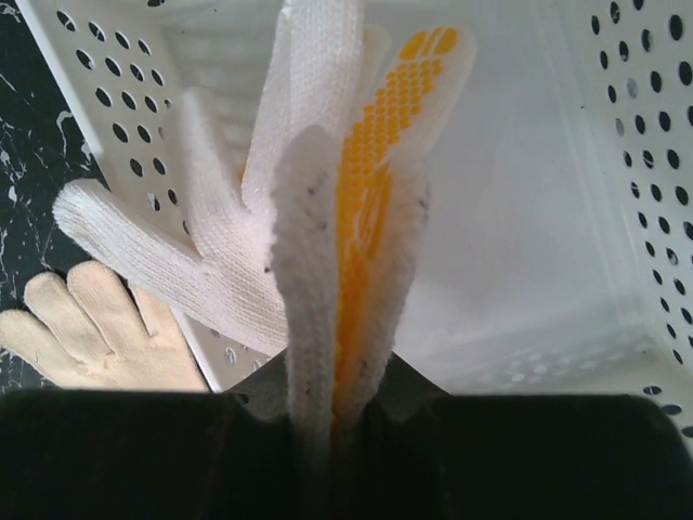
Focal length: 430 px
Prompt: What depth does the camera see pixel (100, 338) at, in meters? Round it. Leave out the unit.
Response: 0.27

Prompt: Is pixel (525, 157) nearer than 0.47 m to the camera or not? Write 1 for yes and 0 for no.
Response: 1

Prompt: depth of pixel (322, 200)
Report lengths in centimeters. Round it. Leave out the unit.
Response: 6

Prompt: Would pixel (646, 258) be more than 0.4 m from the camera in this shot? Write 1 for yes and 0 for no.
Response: 0

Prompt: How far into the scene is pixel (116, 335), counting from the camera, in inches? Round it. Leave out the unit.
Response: 11

